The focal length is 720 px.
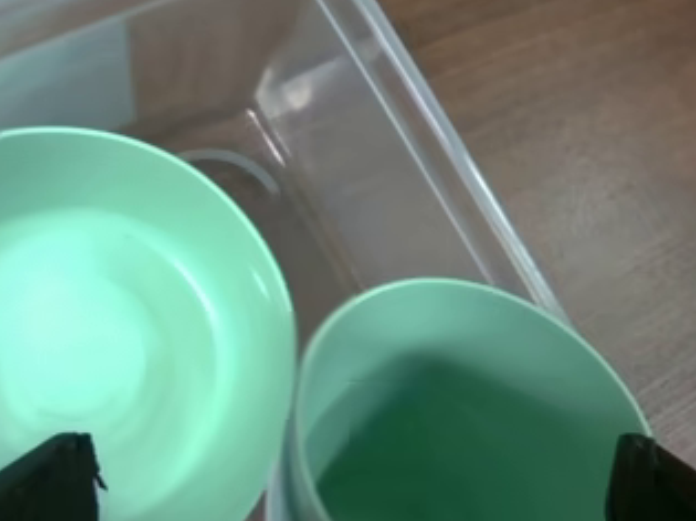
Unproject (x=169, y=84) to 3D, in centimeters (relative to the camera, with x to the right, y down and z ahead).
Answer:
(-5.6, -5.5, 22.2)

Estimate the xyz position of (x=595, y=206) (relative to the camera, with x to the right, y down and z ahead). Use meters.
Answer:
(0.101, -0.022, 0.291)

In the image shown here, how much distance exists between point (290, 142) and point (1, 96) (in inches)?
4.30

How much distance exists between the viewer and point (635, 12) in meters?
0.312

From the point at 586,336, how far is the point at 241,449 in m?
0.148

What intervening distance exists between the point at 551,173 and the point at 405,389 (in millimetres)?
124

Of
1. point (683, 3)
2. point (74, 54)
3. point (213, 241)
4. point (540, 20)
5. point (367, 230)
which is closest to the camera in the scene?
point (74, 54)

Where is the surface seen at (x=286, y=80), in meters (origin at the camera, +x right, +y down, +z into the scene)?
(-0.023, -0.068, 0.268)

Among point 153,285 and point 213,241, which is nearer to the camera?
point 213,241

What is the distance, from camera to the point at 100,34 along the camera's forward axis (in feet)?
0.583

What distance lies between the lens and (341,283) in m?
0.262

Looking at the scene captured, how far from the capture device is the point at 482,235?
0.576 feet

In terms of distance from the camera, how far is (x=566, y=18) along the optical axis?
30.3 cm

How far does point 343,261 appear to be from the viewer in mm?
263

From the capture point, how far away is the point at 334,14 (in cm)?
17.5

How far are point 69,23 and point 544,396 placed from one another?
0.150m

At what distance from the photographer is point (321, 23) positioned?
0.179 meters

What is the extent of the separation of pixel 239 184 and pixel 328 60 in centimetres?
8.6

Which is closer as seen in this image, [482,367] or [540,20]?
[482,367]

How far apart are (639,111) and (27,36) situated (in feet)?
0.802

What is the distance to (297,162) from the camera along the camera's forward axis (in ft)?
0.869

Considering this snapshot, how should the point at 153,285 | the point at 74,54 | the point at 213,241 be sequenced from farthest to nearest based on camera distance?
the point at 153,285 > the point at 213,241 > the point at 74,54

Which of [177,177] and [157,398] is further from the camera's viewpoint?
[157,398]
